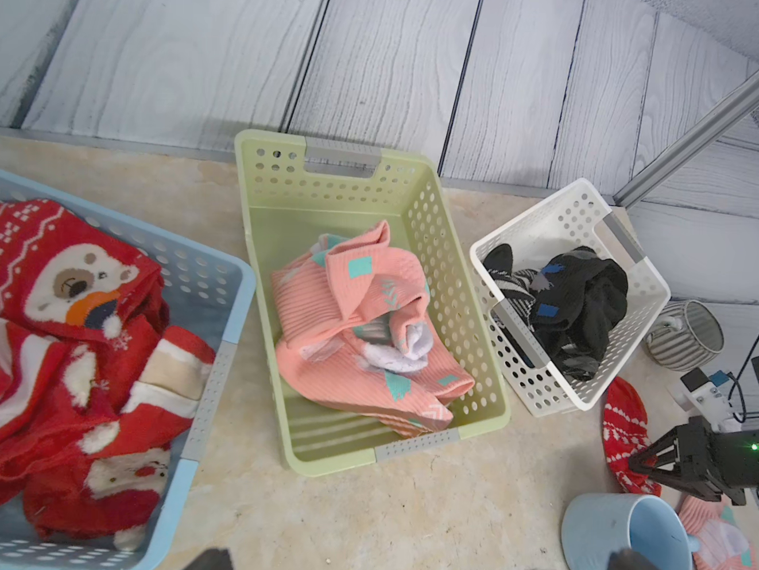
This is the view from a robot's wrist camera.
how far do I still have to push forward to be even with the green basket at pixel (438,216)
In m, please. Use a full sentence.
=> The green basket at pixel (438,216) lies ahead of the gripper tips, along the gripper axis, by 0.38 meters.
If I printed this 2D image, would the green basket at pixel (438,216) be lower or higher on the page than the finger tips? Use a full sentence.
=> The green basket at pixel (438,216) is higher in the 2D image.
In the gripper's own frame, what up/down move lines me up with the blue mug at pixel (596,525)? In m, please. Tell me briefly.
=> Shift 0.25 meters down.
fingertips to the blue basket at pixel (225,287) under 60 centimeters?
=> yep
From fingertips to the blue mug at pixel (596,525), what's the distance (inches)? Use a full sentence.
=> The Euclidean distance from the gripper fingertips to the blue mug at pixel (596,525) is 15 inches.
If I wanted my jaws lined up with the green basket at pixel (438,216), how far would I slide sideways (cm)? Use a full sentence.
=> Lining my fingers up with the green basket at pixel (438,216) takes a sideways move of 4 centimeters right.
